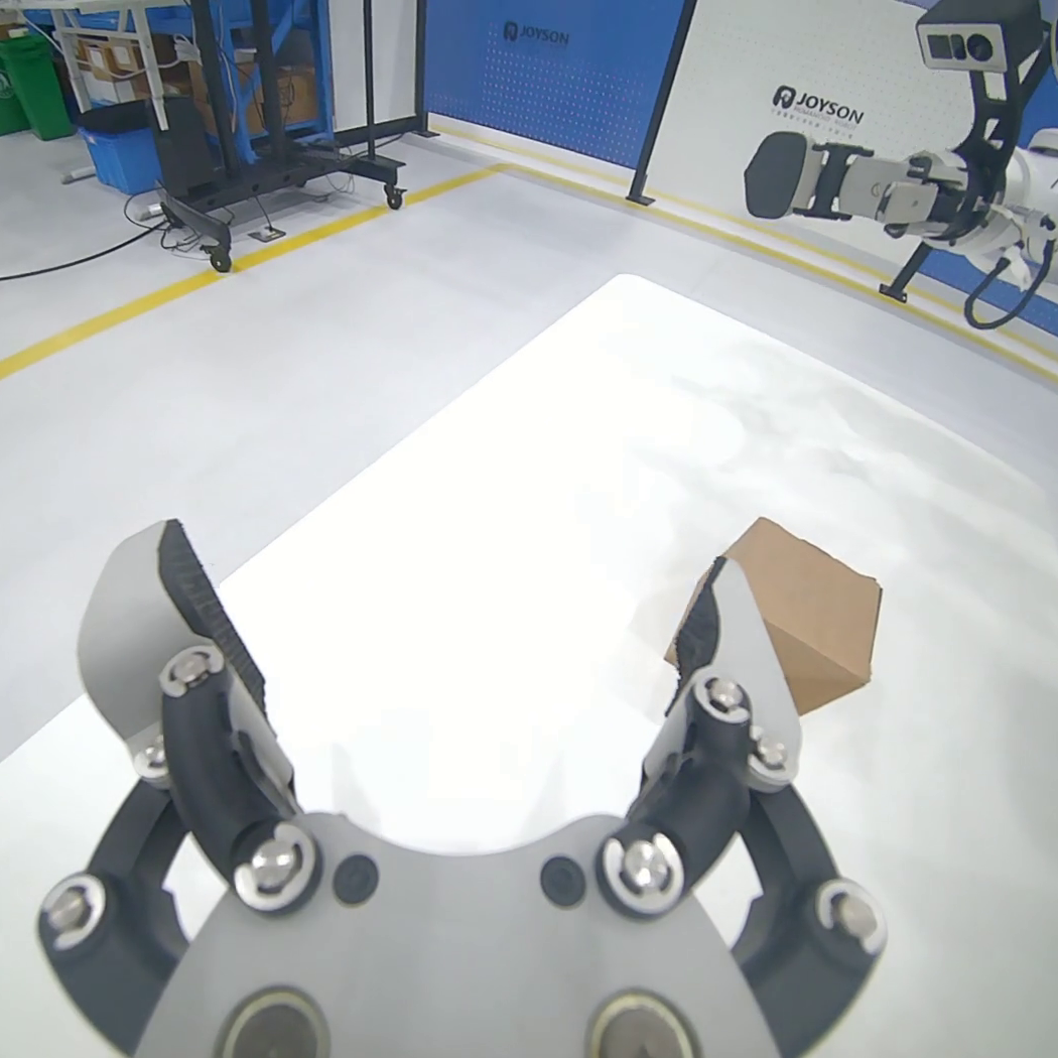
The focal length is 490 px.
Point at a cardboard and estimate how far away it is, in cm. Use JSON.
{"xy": [818, 608], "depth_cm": 27.1}
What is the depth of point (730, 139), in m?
2.29
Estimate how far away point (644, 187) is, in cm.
270.0
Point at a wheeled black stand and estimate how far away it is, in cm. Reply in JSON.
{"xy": [289, 164], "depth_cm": 206.4}
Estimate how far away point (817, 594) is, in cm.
27.6
